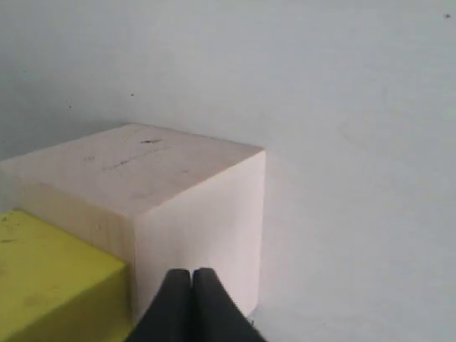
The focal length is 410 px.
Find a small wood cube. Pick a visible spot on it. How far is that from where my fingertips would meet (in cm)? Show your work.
Where the fingertips would meet: at (192, 300), depth ≈ 12.0 cm
Small wood cube: at (164, 199), depth ≈ 12.5 cm
Forward = object depth − fingertip depth = 12.5 − 12.0 = 0.5 cm
Right of the fingertips ≈ -0.8 cm
Down from the fingertips ≈ -2.9 cm
Total distance = √(forward² + right² + down²) = √(0.5² + (-0.8)² + (-2.9)²) = 3.0 cm
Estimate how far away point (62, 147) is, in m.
0.178
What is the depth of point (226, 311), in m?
0.091
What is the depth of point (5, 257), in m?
0.126
